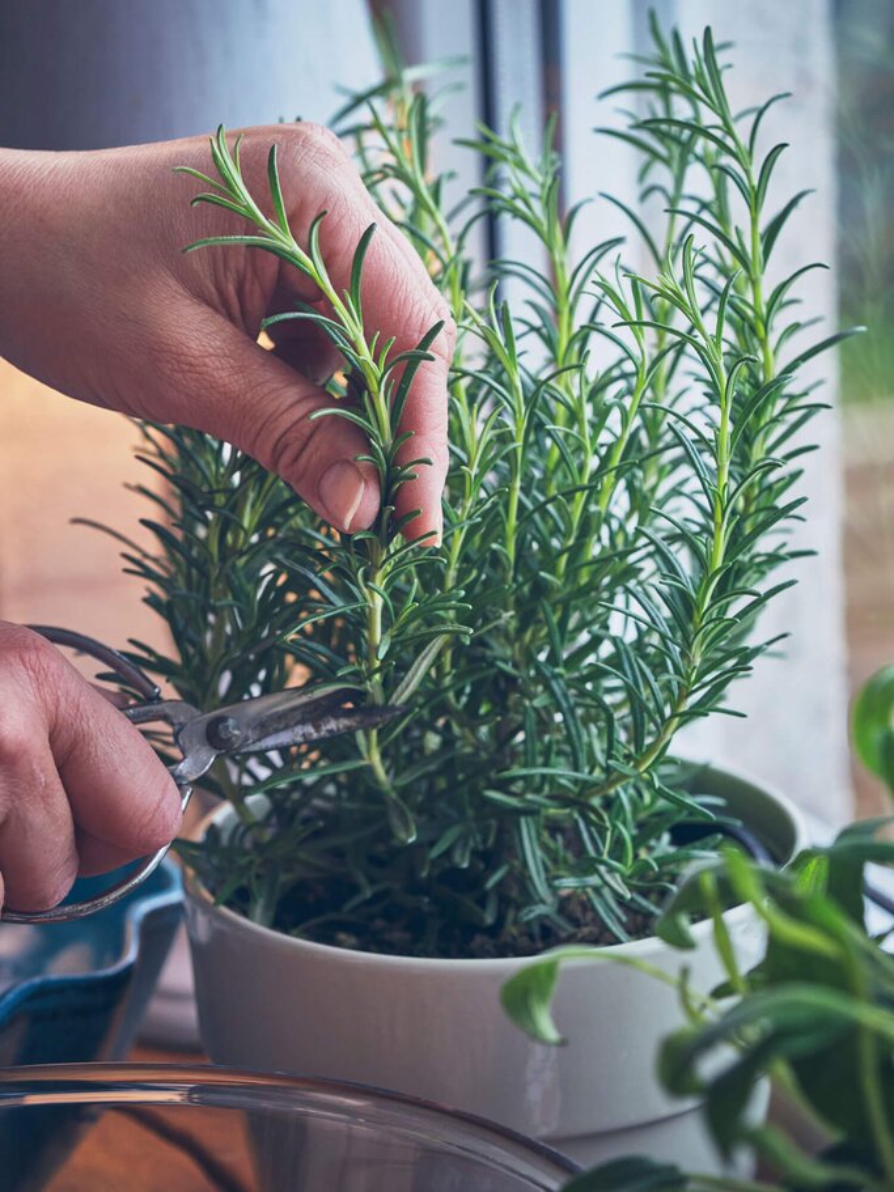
The pot rim at (487, 963) has a depth from the camera of 17 in.
From one end to the other, the pot rim at (487, 963) is roughly 6 in.
